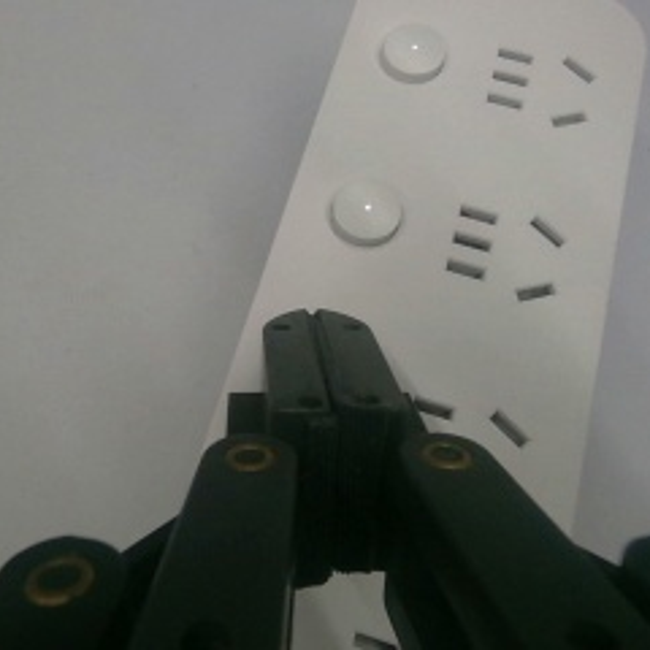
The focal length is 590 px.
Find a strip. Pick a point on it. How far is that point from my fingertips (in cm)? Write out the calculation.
Where the fingertips would meet: pixel (292, 359), depth ≈ 11.2 cm
Strip: pixel (499, 163), depth ≈ 12.6 cm
Forward = object depth - fingertip depth = 12.6 - 11.2 = 1.4 cm
Right of the fingertips ≈ 4.6 cm
Down from the fingertips ≈ -4.1 cm
Total distance = sqrt(forward^2 + right^2 + down^2) = sqrt(1.4^2 + 4.6^2 + (-4.1)^2) = 6.3 cm
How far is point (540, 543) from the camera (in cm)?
5.5
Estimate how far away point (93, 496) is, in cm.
13.7
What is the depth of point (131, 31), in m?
0.180
